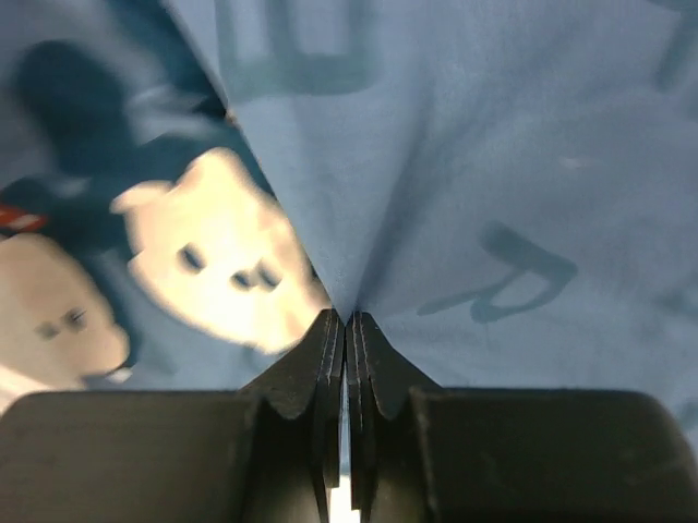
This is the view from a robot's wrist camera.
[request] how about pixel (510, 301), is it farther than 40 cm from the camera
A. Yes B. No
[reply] B
